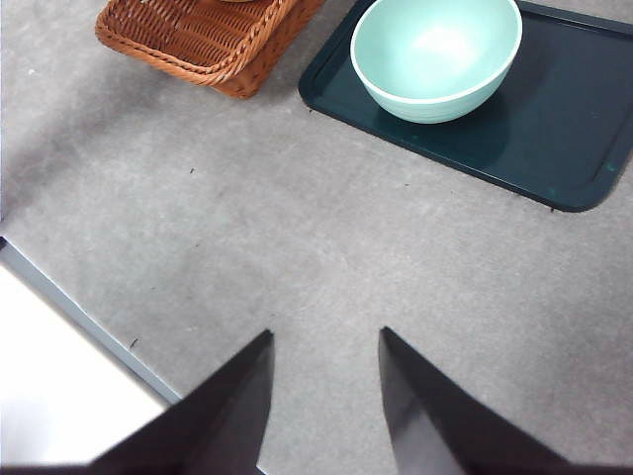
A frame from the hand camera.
> what in-plane offset gets the end effector aligned with the basket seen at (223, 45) in the wrist cam view
Report lengths in m. Reply in plain English.
Adjust 0.103 m to the left and 0.089 m up.
> what in-plane offset gets the end effector aligned with the bowl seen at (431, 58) in the wrist cam view
Report lengths in m. Reply in plain English.
Adjust 0.090 m to the right and 0.075 m up.
> what in-plane offset gets the end effector aligned with the dark teal tray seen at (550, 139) in the wrist cam view
Report lengths in m. Reply in plain English.
Adjust 0.164 m to the right and 0.020 m up.
